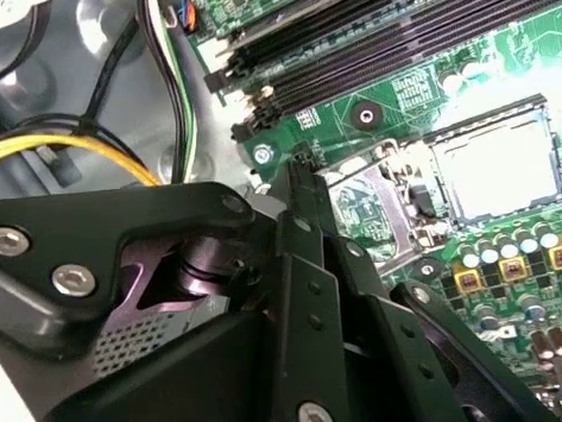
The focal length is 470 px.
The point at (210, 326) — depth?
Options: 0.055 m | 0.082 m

0.082 m

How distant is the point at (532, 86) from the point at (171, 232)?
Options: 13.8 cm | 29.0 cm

13.8 cm

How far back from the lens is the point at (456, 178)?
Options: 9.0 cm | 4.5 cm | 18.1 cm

18.1 cm

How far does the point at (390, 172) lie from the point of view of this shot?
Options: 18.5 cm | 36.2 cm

18.5 cm

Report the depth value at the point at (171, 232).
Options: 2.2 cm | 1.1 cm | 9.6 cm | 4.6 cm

9.6 cm

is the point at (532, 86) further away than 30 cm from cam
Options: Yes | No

No

